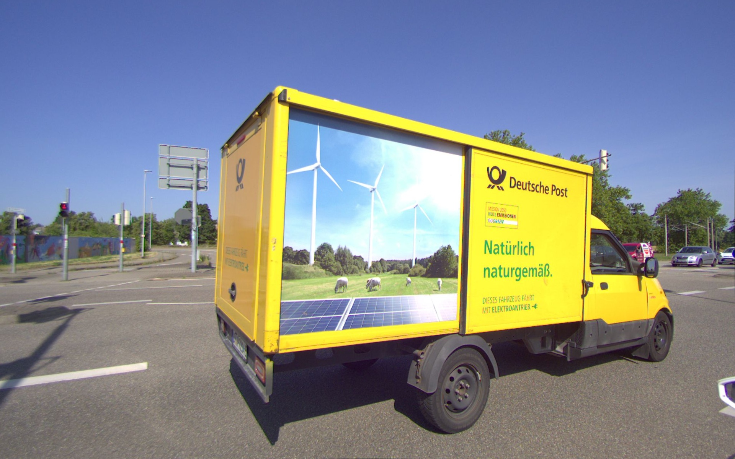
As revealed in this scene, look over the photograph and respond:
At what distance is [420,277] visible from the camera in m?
2.68

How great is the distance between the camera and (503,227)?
10.3 feet

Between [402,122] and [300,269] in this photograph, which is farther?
[402,122]

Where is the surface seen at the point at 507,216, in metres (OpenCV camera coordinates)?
(1.15, -0.13, 3.16)

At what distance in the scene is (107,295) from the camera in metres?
9.10

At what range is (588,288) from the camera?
3920mm

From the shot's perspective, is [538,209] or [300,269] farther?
[538,209]

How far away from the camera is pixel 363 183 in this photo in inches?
98.0

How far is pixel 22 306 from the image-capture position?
689cm

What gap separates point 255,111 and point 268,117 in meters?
0.07

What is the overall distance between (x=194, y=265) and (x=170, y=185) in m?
0.41

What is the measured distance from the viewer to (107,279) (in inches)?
556

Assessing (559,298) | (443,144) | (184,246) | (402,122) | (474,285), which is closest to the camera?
(184,246)

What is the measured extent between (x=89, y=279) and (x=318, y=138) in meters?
16.1

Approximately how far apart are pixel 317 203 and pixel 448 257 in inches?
42.6

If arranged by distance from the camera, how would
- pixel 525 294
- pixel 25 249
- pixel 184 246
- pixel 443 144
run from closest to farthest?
pixel 184 246 → pixel 443 144 → pixel 525 294 → pixel 25 249

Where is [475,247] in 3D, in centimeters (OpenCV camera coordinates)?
(83, 12, 298)

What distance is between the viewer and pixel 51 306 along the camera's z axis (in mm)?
6770

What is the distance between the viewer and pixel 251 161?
2131 millimetres

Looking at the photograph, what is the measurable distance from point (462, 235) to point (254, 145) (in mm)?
1631

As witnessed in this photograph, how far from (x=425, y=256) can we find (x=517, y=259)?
1.02 m

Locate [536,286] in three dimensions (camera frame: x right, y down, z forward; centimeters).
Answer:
(147, 46, 335)

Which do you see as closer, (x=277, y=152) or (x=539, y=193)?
(x=277, y=152)
